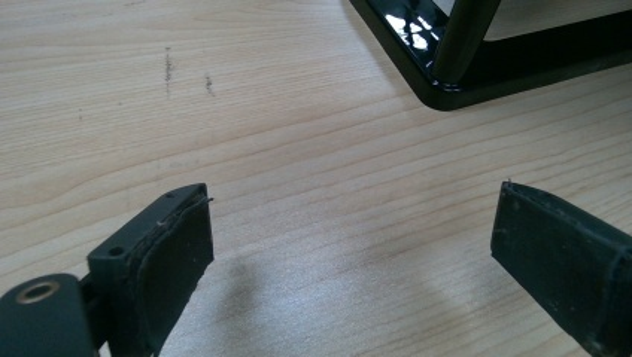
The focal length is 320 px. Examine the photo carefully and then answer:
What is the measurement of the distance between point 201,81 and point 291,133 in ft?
0.201

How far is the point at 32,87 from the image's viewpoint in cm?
17.0

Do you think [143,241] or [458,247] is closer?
[143,241]

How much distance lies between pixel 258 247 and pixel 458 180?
8.9 centimetres

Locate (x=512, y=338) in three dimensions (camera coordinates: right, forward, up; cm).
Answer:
(6.5, 10.7, -5.3)

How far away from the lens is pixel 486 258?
0.399 ft

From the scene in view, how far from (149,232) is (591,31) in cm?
23.3

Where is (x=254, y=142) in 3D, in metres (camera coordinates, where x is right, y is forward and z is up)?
(-0.029, 0.151, 0.017)

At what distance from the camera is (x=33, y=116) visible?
6.26 inches

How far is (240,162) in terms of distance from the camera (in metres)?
0.145

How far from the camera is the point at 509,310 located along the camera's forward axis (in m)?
0.112

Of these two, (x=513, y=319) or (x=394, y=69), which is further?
(x=394, y=69)

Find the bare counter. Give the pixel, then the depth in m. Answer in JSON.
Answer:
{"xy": [298, 112], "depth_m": 0.161}

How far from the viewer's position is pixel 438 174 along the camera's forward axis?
0.464 feet

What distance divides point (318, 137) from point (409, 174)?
4.5cm

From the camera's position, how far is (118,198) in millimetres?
135

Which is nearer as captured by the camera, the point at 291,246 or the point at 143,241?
the point at 143,241

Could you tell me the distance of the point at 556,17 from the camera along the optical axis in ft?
0.665
